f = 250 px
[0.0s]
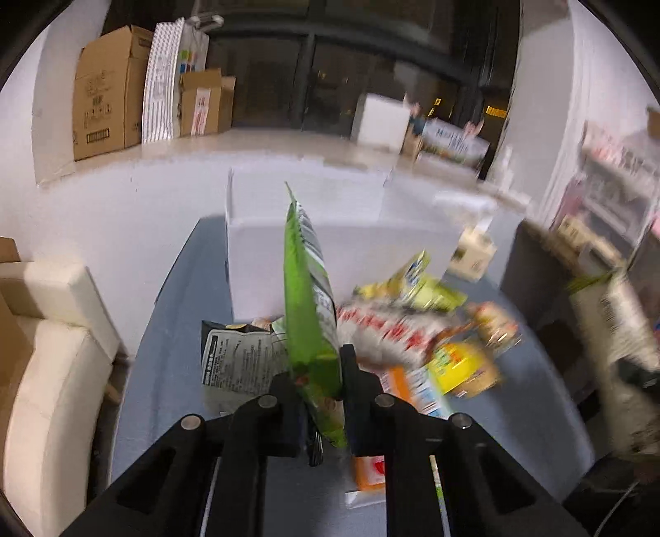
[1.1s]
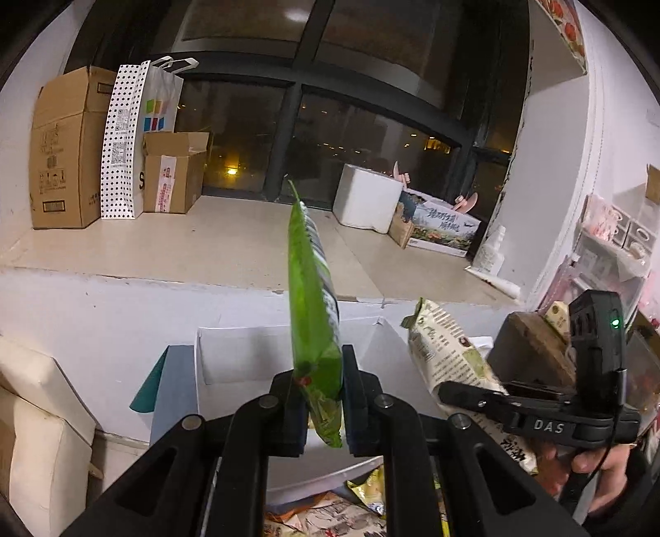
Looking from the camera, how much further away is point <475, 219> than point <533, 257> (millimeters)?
About 176 mm.
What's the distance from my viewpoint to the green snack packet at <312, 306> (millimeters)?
About 84 mm.
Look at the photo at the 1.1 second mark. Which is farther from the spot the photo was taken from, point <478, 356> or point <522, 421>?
Point <478, 356>.
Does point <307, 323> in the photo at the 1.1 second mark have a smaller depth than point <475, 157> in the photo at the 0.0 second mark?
Yep.
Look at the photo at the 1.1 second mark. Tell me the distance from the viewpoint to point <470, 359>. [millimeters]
About 171 mm.
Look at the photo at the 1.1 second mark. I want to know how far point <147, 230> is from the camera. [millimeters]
About 447 mm.
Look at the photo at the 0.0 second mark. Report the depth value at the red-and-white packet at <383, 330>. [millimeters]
About 172 mm.
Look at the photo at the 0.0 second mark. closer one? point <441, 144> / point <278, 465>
Point <278, 465>.
